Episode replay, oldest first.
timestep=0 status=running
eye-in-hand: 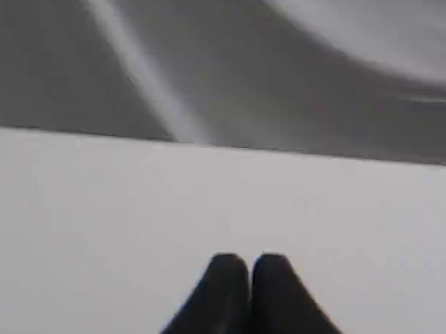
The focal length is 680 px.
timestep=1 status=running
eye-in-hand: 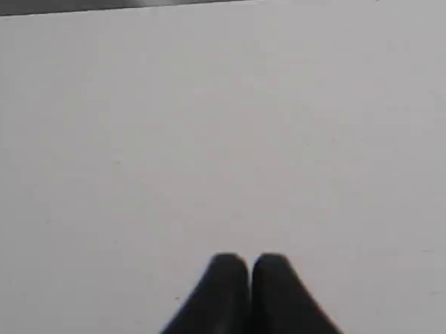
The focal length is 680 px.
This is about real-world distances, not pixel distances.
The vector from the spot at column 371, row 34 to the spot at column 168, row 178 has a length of 26.9 cm.
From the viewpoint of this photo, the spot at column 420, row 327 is 33.9 cm away.
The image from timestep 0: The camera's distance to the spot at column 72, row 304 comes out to 46.8 cm.
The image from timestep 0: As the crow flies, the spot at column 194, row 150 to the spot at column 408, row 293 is 28.2 cm.
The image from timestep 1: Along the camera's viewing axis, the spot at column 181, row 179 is 44.5 cm out.
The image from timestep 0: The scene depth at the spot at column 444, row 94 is 143.5 cm.
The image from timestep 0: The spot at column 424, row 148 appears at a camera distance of 148.2 cm.
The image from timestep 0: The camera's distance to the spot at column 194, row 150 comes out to 71.0 cm.
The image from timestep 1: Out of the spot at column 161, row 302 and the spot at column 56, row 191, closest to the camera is the spot at column 161, row 302.
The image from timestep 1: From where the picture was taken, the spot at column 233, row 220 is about 41.1 cm away.
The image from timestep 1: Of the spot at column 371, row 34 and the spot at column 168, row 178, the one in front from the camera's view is the spot at column 168, row 178.
